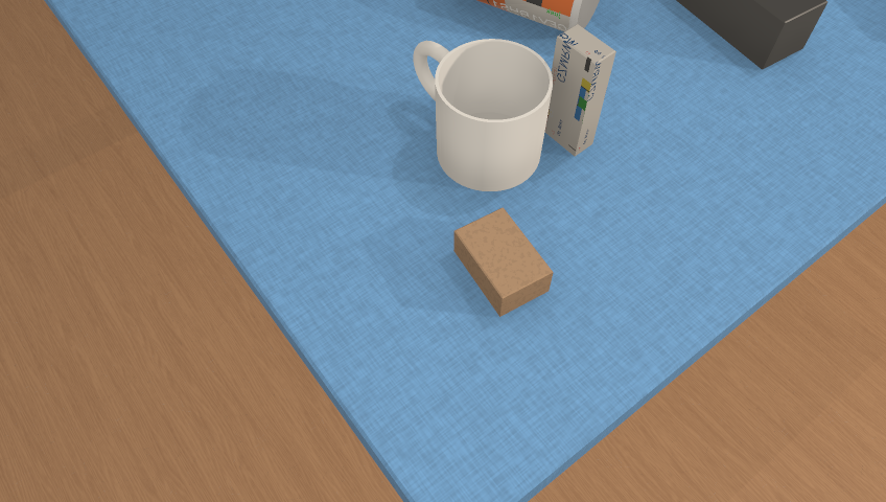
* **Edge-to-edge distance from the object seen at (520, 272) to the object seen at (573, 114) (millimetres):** 81
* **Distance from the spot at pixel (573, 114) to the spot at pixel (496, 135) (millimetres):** 68
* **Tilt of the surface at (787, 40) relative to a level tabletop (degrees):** 90
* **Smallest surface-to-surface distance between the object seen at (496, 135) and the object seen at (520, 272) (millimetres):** 30
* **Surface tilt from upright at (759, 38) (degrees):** 0
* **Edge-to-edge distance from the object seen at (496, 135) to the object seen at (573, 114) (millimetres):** 6
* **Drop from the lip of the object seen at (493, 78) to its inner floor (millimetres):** 66
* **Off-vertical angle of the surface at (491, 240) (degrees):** 90
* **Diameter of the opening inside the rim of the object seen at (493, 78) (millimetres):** 70
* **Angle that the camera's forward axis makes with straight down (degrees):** 33
